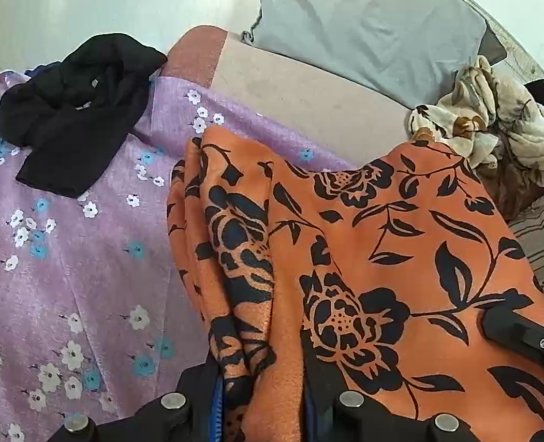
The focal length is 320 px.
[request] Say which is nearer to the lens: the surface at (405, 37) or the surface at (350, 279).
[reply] the surface at (350, 279)
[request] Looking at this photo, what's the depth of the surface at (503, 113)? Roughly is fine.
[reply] roughly 0.63 meters
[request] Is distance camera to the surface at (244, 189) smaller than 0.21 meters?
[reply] yes
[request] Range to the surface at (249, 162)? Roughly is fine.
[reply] roughly 0.18 meters
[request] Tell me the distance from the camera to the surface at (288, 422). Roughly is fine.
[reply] roughly 0.07 meters
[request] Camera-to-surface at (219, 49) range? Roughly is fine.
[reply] roughly 0.55 meters
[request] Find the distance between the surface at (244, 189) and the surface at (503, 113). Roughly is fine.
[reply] roughly 0.82 meters
